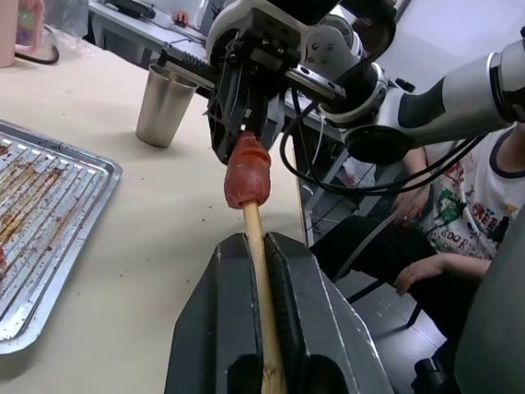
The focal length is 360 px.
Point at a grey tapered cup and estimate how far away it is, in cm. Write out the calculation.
Position in the image: (163, 107)
Edges: (143, 100), (182, 116)
Span in the image = √((182 - 143)² + (116 - 100)²) = 42 px
Physical span ≈ 4.9 cm
Distance from the camera = focal length · physical span / span in the image = 360 · 4.9 / 42 = 42.0 cm
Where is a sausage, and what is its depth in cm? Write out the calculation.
Position in the image: (247, 172)
Edges: (227, 169), (270, 171)
Span in the image = √((270 - 227)² + (171 - 169)²) = 43 px
Physical span ≈ 1.6 cm
Distance from the camera = focal length · physical span / span in the image = 360 · 1.6 / 43 = 13.4 cm
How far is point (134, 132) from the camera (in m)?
0.451
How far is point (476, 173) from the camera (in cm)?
115.5
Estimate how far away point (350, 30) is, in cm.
27.2
